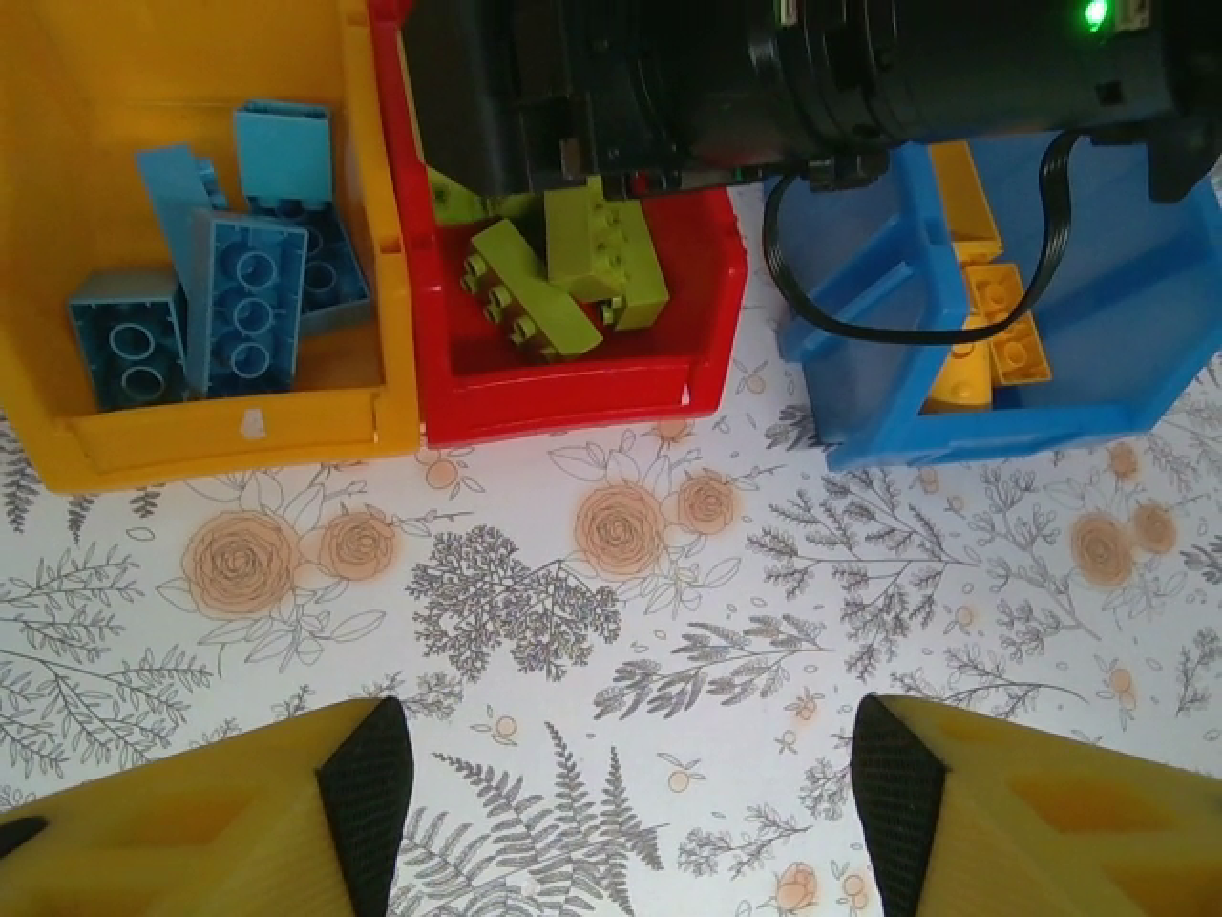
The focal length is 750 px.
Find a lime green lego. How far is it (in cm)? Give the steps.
Location: (537, 314)
Endpoints: (473, 238), (570, 358)
Span in the image = √((570 - 473)² + (358 - 238)²) = 154 px
True span ≈ 6.2 cm
Depth = focal length · true span / span in the image = 750 · 6.2 / 154 = 30.2 cm
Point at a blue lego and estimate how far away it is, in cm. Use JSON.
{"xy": [128, 314], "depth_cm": 25.5}
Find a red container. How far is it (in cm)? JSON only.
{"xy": [659, 373], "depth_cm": 29.4}
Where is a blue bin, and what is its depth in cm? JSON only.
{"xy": [1131, 314], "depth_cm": 33.6}
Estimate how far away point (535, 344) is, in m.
0.305
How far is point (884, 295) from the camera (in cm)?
28.2
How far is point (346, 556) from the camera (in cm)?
28.6
